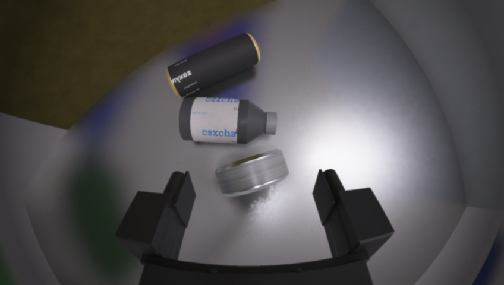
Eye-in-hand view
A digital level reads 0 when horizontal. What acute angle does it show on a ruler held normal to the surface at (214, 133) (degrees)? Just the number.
44
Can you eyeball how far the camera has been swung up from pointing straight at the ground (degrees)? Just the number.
7
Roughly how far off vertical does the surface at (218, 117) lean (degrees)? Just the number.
82
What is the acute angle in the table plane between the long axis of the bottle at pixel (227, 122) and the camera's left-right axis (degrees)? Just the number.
3
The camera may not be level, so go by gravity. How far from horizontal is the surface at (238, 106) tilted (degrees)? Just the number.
24
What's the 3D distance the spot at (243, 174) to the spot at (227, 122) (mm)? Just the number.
66
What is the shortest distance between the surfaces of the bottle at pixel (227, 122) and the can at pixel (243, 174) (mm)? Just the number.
19
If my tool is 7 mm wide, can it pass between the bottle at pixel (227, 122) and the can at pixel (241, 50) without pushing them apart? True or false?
True
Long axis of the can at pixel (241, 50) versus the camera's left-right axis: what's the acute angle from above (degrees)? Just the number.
27
